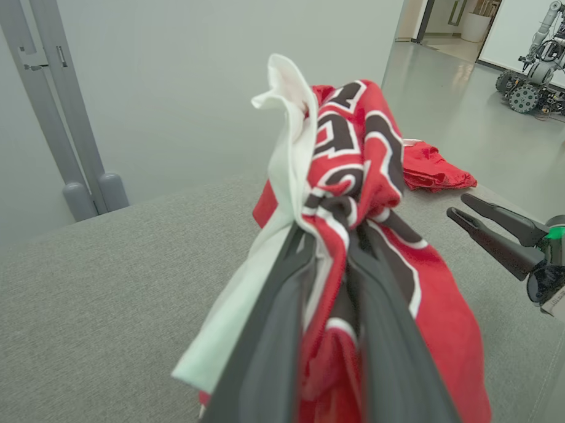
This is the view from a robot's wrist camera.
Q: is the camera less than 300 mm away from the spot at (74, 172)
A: nope
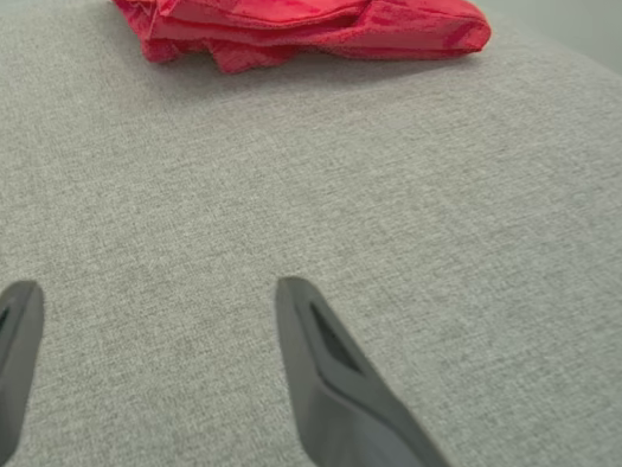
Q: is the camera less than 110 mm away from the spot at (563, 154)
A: nope
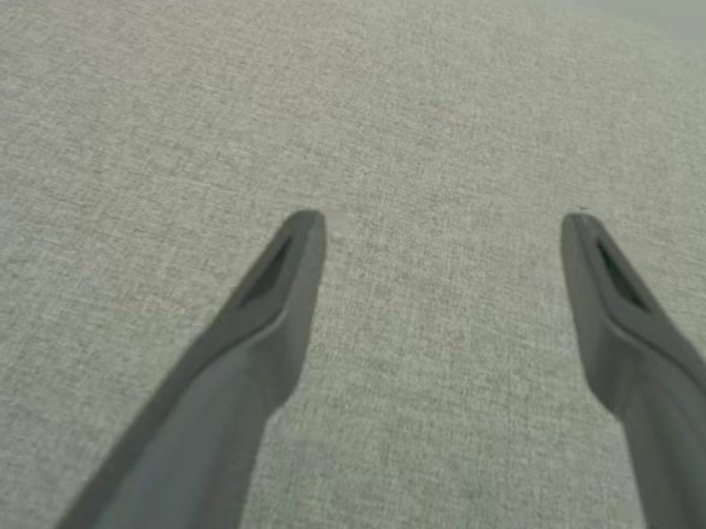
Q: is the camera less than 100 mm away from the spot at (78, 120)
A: nope
